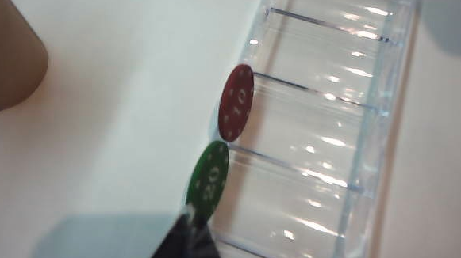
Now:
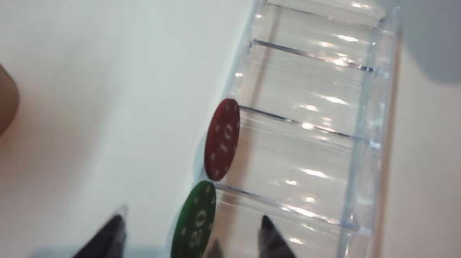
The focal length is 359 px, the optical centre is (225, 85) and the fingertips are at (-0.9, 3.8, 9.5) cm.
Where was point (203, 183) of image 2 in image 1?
[217, 142]
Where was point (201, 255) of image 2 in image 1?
[215, 207]
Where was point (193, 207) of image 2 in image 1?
[207, 163]
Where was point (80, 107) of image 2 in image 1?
[104, 69]
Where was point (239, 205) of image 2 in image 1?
[251, 165]
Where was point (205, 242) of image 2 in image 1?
[218, 196]
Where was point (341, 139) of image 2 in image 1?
[352, 107]
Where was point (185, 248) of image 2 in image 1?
[199, 199]
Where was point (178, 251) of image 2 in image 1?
[192, 201]
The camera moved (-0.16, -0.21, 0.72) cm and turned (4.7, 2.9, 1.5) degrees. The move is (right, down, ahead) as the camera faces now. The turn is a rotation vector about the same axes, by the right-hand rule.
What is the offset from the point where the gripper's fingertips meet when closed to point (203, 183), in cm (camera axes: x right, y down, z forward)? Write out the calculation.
Same point in image 1: (217, 142)
Lens distortion: small
Corrected for the turn = (217, 142) rotated by (-4.7, -2.9, -1.5) degrees = (200, 173)
Disparity in y = 173 - 183 = -10 px
Pixels from centre = 173 - 85 = 88 px
Depth = (focal length · move down - pixels from centre · move ahead) / disparity = (359 · (-0.21) - 88 · 0.72) / (-10) = (-75.39 - 63.36) / (-10) = -138.75 / (-10) = 13.9 cm
Right of the camera = (x - centre x) · depth / focal length = (203 - 225) · 13.9 / 359 = -0.9 cm
Down from the camera = (y - centre y) · depth / focal length = (183 - 85) · 13.9 / 359 = 3.8 cm
Offset = (right, down, depth) - fingertips = (-0.9, 3.8, 13.9) - (-0.9, 3.8, 9.5) = (0.0, 0.0, 4.4) cm
If I closed now, would that point be between the fingertips? no
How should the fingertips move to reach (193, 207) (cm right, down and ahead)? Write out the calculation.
Same point in image 1: (207, 163)
Lens distortion: small
Corrected for the turn = (207, 163) rotated by (-4.7, -2.9, -1.5) degrees = (191, 196)
Disparity in y = 196 - 207 = -11 px
Pixels from centre = 196 - 85 = 111 px
Depth = (focal length · move down - pixels from centre · move ahead) / disparity = (359 · (-0.21) - 111 · 0.72) / (-11) = (-75.39 - 79.92) / (-11) = -155.31 / (-11) = 14.1 cm
Right of the camera = (x - centre x) · depth / focal length = (193 - 225) · 14.1 / 359 = -1.3 cm
Down from the camera = (y - centre y) · depth / focal length = (207 - 85) · 14.1 / 359 = 4.8 cm
Offset = (right, down, depth) - fingertips = (-1.3, 4.8, 14.1) - (-0.9, 3.8, 9.5) = (-0.4, 1.0, 4.6) cm
If I closed now, would that point be between the fingertips? no
